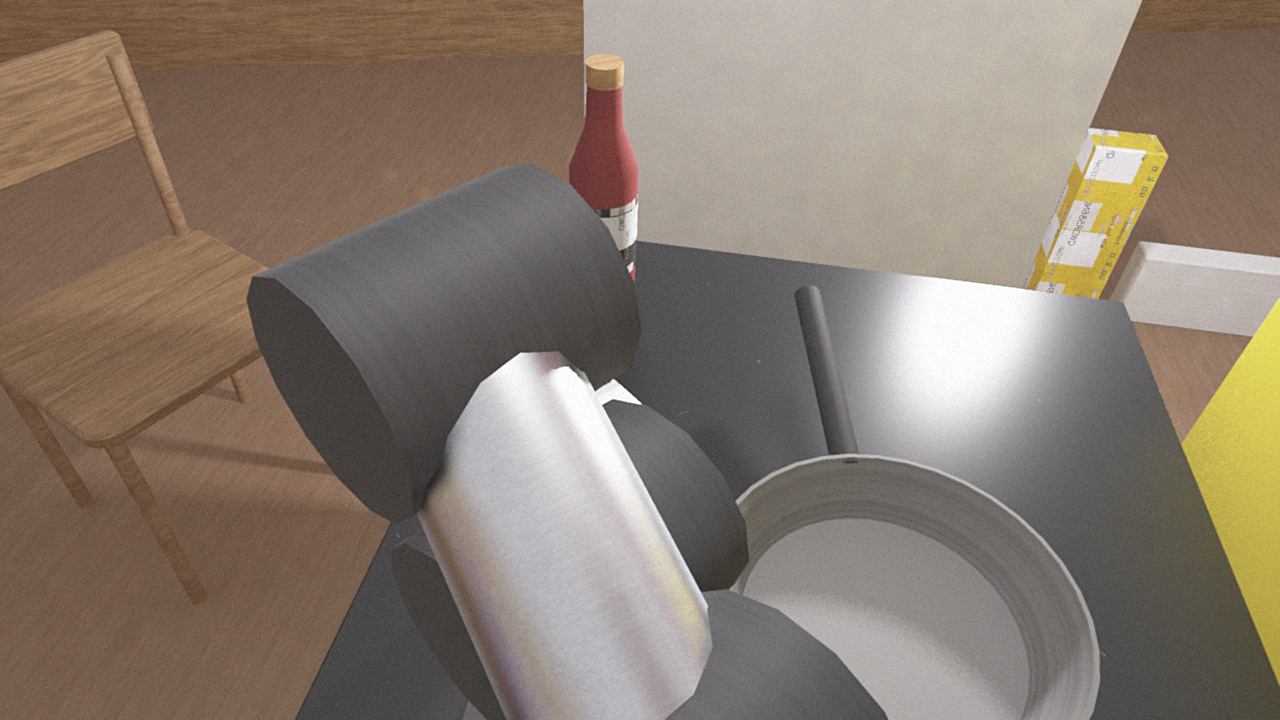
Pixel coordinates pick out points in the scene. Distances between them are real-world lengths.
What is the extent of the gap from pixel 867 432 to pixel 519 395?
466 millimetres

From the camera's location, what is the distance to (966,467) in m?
0.678

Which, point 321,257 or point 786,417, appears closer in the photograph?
point 321,257

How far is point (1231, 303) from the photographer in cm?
223.6

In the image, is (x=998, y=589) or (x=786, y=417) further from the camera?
(x=786, y=417)

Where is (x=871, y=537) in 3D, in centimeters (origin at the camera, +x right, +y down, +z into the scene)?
(16.8, 12.8, 61.9)

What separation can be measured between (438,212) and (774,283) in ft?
1.873

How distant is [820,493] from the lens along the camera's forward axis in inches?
24.53

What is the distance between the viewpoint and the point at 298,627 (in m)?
1.562

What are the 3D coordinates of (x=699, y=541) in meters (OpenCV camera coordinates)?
(0.024, 0.074, 0.350)

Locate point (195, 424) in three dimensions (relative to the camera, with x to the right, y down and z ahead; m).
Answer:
(-1.001, 0.145, 1.926)

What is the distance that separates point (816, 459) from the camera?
0.618 metres

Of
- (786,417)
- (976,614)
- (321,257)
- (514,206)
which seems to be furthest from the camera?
(786,417)

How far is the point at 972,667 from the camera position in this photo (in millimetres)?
545

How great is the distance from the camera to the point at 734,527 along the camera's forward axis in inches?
14.22

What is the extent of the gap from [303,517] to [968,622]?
4.894 ft

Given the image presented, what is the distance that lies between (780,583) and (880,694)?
9.5cm

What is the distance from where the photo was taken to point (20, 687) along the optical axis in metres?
1.461

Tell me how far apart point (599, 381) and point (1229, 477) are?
0.811m

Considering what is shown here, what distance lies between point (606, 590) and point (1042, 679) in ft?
1.260

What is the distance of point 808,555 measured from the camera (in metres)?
0.605

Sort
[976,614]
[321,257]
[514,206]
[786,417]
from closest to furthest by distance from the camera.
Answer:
[321,257] → [514,206] → [976,614] → [786,417]

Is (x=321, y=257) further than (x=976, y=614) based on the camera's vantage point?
No
